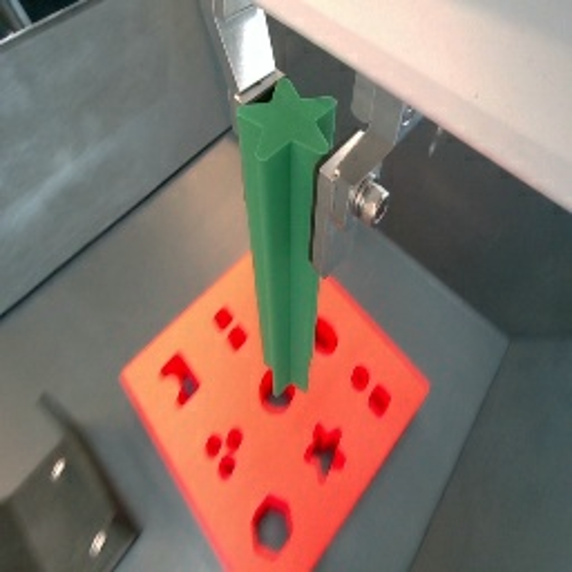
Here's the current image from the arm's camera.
Input: Report the depth value at point x=557, y=499. Answer in m. Return JSON.
Output: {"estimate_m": 0.295}
Input: Which one's further back, point x=146, y=77 or point x=50, y=21? Return JSON.
Output: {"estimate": "point x=146, y=77"}
Input: Judge whether point x=532, y=441 lies more than 0.66 metres away from the camera. Return JSON.
Output: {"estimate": false}
Input: Based on this photo, what's the distance between point x=530, y=450 and point x=510, y=94 (m)? Return JSON.
Output: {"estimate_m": 0.365}
Input: How far off is point x=530, y=450 from whoever took this picture (m)? Return JSON.
Output: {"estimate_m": 0.334}
Input: Which lies at the greater depth: point x=141, y=403 or point x=510, y=94? Return JSON.
Output: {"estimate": "point x=141, y=403"}
